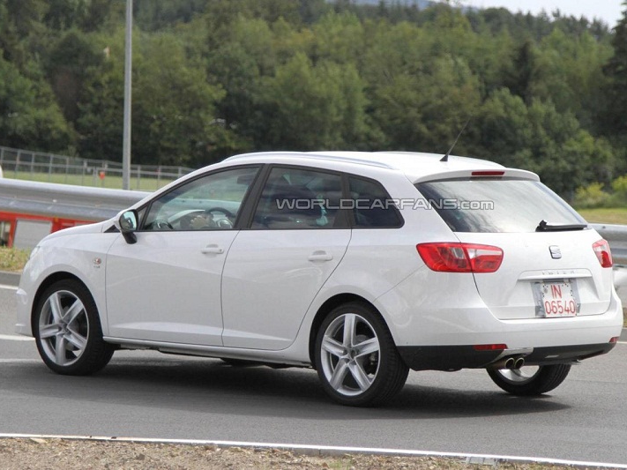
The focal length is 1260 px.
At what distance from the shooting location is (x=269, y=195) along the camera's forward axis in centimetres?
785

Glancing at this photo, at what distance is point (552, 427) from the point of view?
6.86 meters

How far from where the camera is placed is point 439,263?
22.9ft

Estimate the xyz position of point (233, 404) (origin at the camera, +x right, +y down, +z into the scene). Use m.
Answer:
(-0.48, 1.00, 7.48)

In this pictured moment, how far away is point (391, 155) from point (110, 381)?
238cm

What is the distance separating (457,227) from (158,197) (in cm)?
223

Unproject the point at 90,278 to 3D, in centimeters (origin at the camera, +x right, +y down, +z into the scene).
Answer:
(-149, 29, 842)

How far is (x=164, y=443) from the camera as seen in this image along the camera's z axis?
6.03 m

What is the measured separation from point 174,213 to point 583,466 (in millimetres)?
3606

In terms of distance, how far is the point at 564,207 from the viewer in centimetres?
763

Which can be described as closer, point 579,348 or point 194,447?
point 194,447

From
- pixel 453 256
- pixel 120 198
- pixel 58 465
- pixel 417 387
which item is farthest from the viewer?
pixel 120 198

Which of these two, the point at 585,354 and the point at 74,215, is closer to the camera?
the point at 585,354

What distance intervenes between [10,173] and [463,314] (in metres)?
56.5

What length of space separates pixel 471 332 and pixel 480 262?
0.39 m

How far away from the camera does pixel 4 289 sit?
43.3 feet

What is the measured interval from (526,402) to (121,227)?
9.32 feet

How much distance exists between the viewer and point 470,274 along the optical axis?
273 inches

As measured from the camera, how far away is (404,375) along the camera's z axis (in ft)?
23.4

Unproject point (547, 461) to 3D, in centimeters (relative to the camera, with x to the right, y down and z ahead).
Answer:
(105, 102, 567)

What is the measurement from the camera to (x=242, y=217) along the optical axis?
25.9 ft

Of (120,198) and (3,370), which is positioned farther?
(120,198)

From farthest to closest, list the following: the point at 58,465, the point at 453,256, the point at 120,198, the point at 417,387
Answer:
1. the point at 120,198
2. the point at 417,387
3. the point at 453,256
4. the point at 58,465
